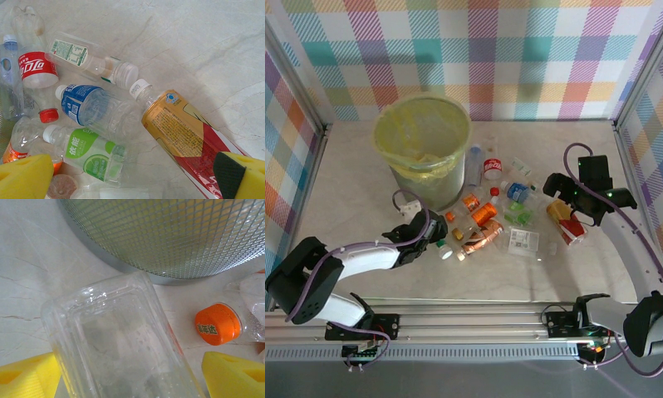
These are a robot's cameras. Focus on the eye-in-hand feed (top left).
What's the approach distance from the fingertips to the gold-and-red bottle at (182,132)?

roughly 81 millimetres

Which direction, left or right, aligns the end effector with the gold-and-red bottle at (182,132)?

right

